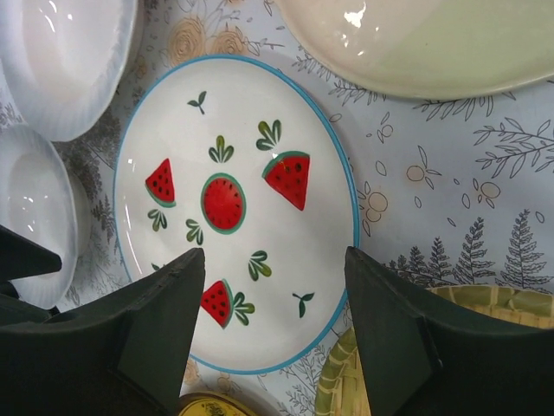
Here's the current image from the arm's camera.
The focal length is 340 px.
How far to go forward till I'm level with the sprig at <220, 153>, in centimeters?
approximately 9.4cm
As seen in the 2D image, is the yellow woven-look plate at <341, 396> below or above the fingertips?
below
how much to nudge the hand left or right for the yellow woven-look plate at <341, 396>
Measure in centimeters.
3.7cm right
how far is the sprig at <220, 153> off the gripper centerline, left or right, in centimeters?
3.7cm left
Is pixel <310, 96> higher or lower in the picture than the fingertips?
higher
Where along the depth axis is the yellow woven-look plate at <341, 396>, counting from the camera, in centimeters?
approximately 18.4cm
